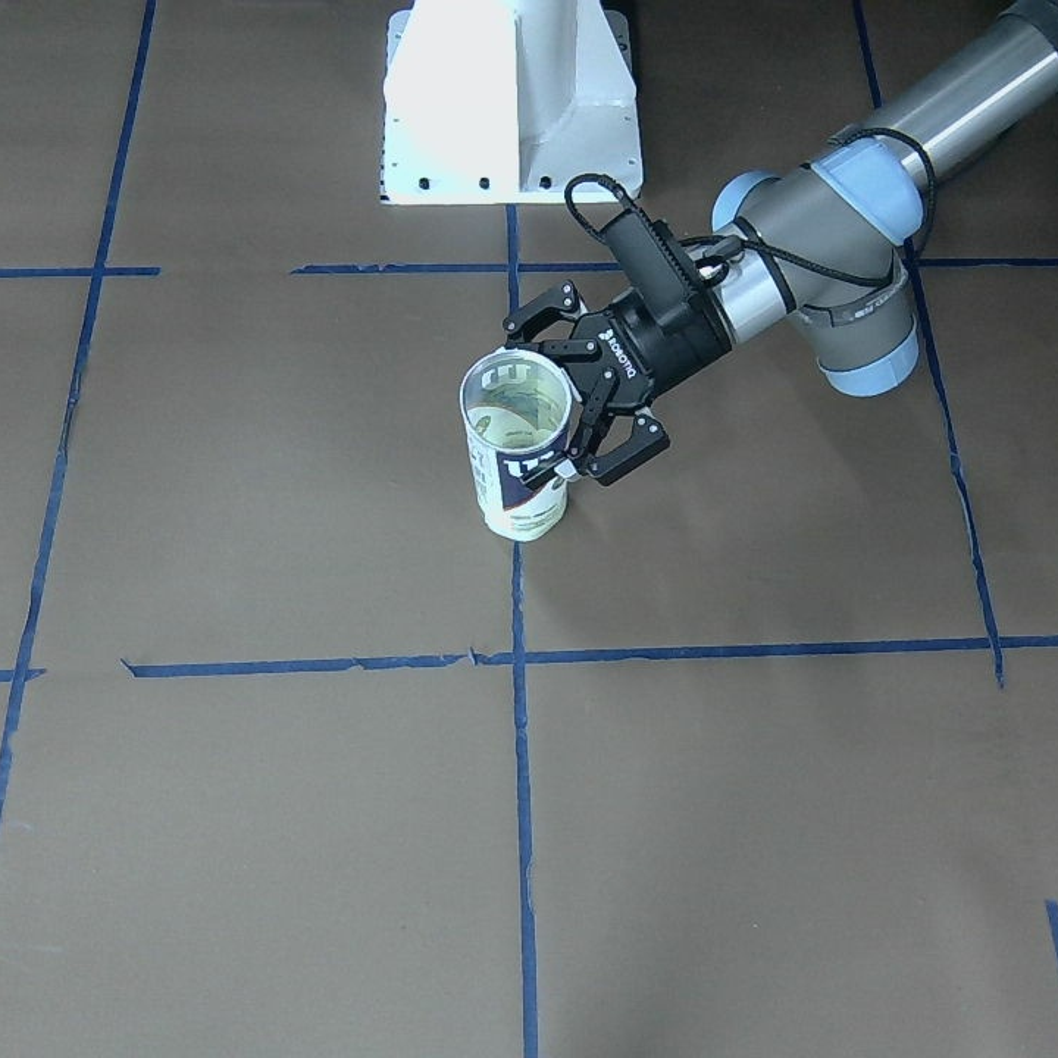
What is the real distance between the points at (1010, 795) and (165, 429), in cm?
78.0
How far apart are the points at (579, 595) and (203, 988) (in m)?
0.404
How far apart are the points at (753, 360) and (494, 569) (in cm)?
32.3
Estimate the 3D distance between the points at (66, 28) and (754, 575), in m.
0.940
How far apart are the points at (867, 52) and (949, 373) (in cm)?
42.2
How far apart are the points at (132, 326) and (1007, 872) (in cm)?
89.0
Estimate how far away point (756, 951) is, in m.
0.751
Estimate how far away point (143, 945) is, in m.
0.734
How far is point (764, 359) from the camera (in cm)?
96.6
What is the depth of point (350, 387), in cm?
93.3
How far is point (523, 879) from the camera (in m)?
0.762
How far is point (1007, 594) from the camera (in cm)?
87.9
